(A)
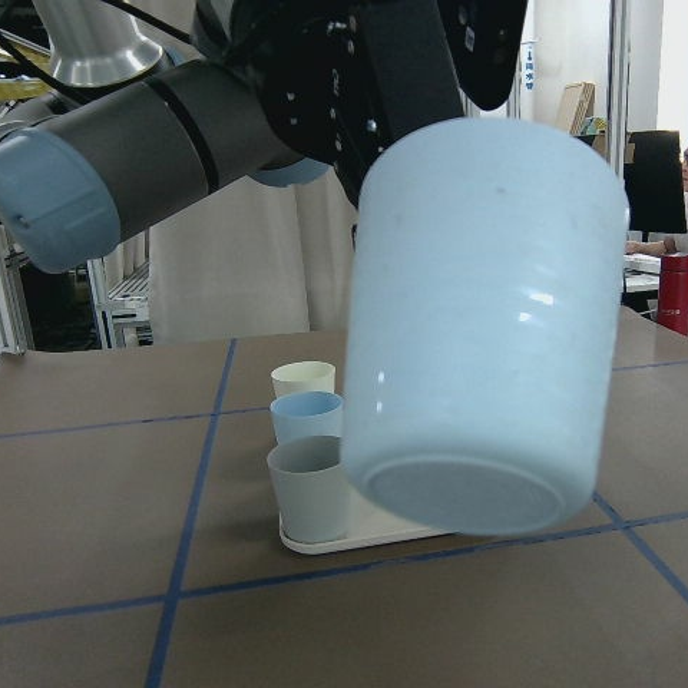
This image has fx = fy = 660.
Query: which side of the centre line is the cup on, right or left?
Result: Right.
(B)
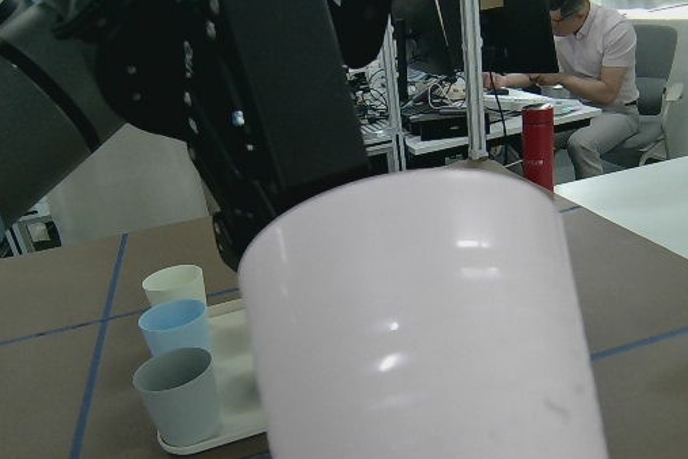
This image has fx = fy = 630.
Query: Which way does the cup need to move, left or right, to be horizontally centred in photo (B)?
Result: Right.
